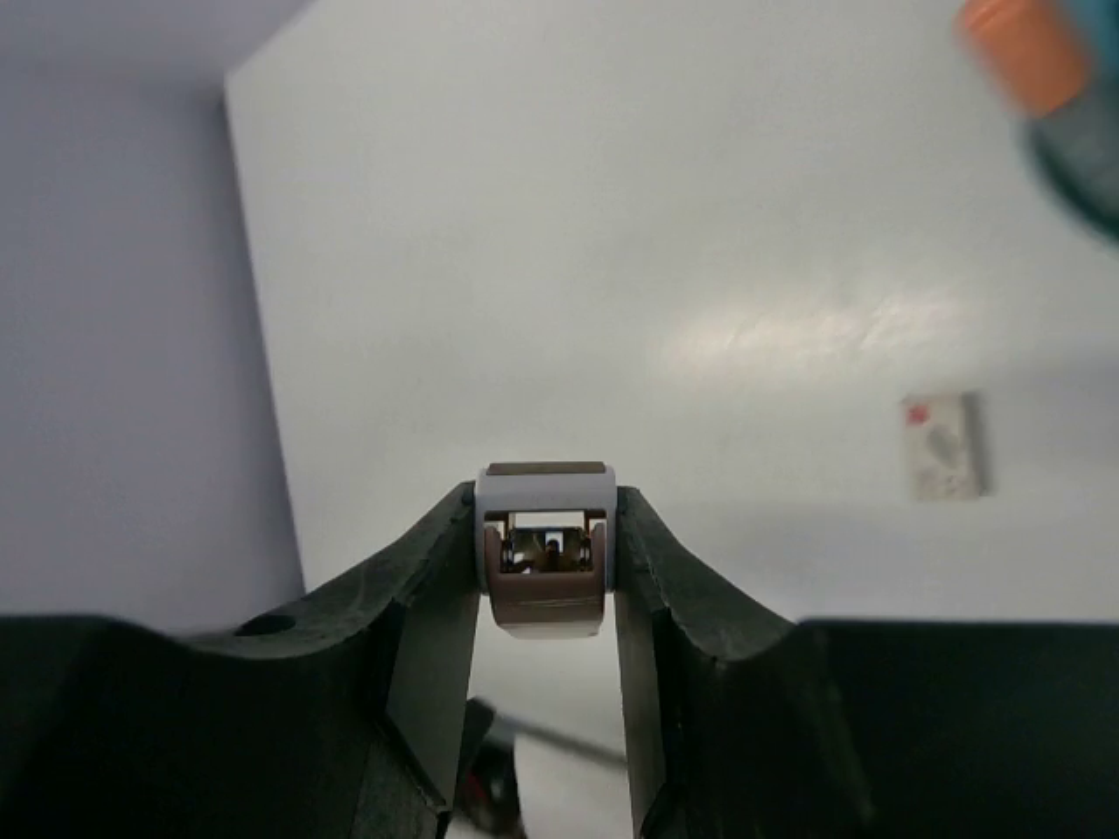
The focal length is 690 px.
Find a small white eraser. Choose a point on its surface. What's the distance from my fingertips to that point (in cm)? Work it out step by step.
Where the fingertips would meet: pixel (547, 502), depth ≈ 14.9 cm
Small white eraser: pixel (941, 441), depth ≈ 36.0 cm
Ahead = object depth - fingertip depth = 36.0 - 14.9 = 21.1 cm
Right of the fingertips ≈ 19.9 cm
Down from the fingertips ≈ -0.5 cm
Total distance = √(ahead² + right² + down²) = √(21.1² + 19.9² + (-0.5)²) = 29.0 cm
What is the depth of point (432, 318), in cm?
60.6
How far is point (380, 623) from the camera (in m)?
0.076
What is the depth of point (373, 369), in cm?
67.1
